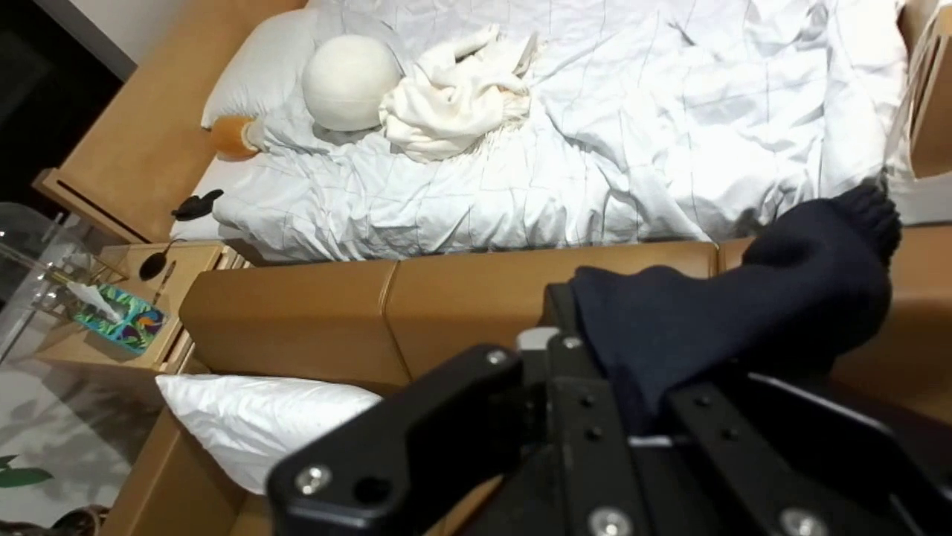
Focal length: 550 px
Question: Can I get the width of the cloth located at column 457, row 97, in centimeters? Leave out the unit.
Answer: 48.7

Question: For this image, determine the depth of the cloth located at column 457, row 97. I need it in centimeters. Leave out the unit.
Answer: 151.8

